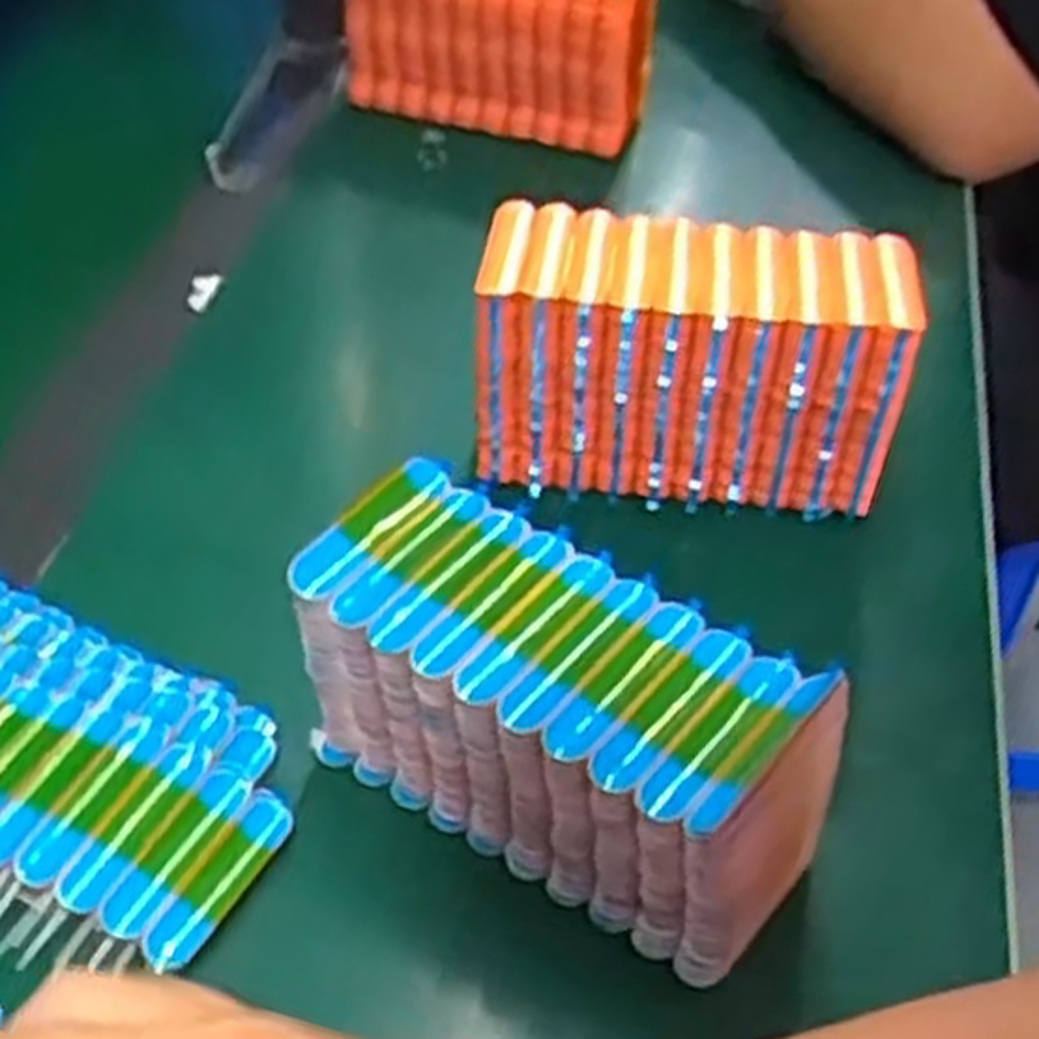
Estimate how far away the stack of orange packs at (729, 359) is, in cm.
55.0
